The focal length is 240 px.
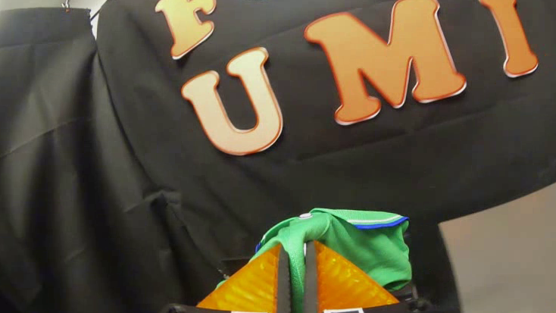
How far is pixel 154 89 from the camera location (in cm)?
74.6

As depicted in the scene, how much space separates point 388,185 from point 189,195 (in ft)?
2.20

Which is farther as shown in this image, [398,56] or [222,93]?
[222,93]

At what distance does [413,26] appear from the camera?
45.4 cm

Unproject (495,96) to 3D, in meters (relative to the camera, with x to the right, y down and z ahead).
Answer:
(0.601, -0.177, 0.450)

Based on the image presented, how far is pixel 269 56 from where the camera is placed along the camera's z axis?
59.9cm

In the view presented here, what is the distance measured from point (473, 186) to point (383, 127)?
1.236 feet

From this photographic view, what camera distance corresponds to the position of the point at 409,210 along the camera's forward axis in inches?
25.79

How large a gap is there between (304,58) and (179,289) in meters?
1.00

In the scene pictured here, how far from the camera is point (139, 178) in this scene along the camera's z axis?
0.77 meters

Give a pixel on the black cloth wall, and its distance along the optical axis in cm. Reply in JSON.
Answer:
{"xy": [108, 165], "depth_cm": 71.8}

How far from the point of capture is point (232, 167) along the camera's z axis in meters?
0.78

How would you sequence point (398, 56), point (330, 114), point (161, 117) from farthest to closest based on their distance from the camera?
point (161, 117) > point (330, 114) > point (398, 56)

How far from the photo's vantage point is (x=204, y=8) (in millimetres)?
593

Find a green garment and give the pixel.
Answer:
(362,241)

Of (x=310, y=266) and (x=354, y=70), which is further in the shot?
(x=354, y=70)

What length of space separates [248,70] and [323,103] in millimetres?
228

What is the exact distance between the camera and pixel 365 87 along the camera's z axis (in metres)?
0.56

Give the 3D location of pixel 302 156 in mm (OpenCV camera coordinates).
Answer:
(69, 0, 692)
